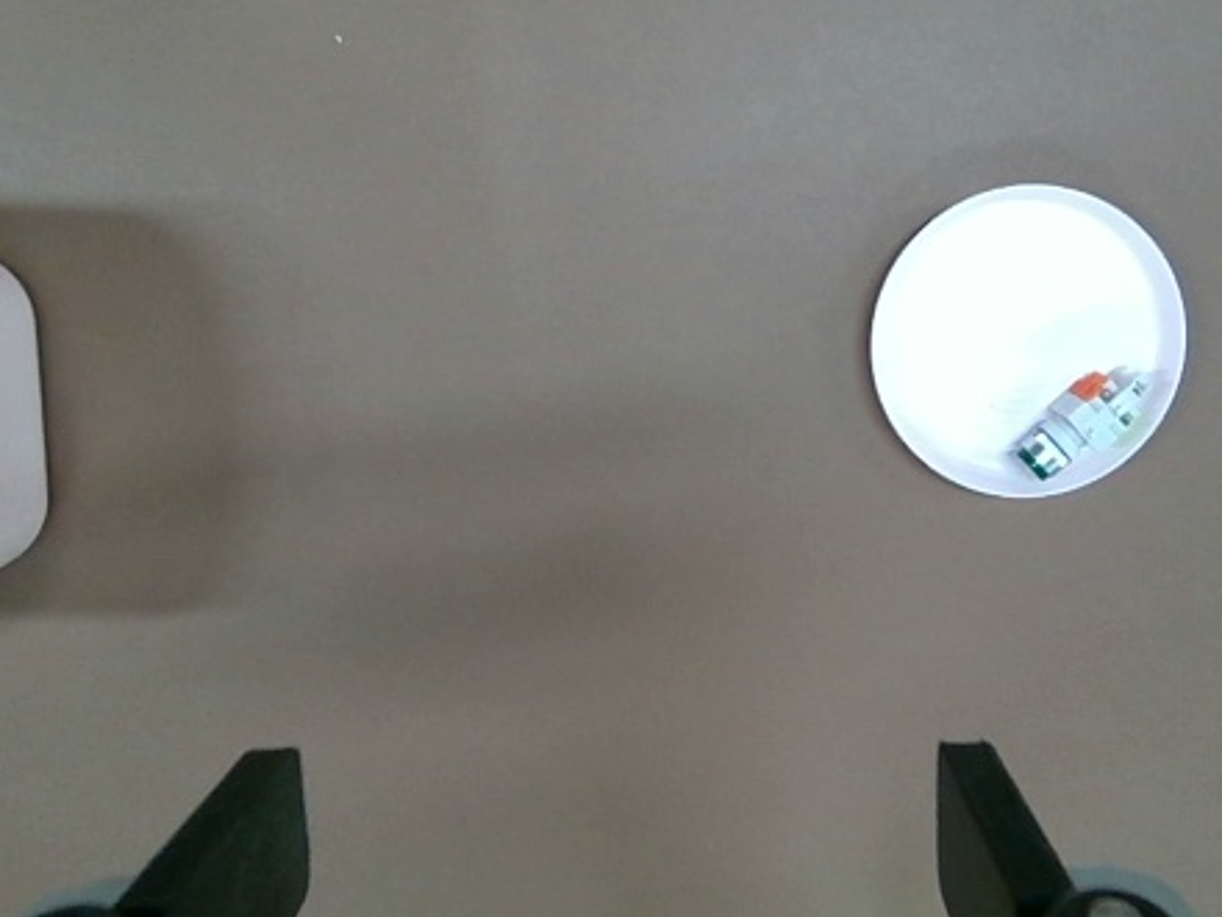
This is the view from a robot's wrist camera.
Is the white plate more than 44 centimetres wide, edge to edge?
No

